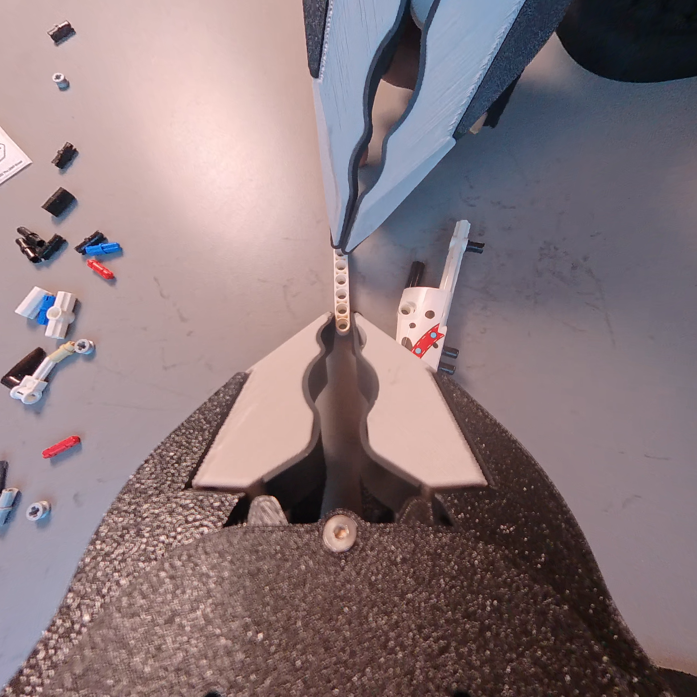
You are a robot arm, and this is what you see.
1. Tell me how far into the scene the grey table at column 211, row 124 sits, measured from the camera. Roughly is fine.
18 cm.
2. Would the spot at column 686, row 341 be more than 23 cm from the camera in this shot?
No.
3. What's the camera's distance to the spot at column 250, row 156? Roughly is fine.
18 cm.
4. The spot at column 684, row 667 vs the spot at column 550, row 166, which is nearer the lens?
The spot at column 684, row 667.
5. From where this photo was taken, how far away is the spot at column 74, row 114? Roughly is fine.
19 cm.
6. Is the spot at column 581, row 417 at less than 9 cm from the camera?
No.
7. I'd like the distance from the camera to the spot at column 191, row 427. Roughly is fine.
8 cm.
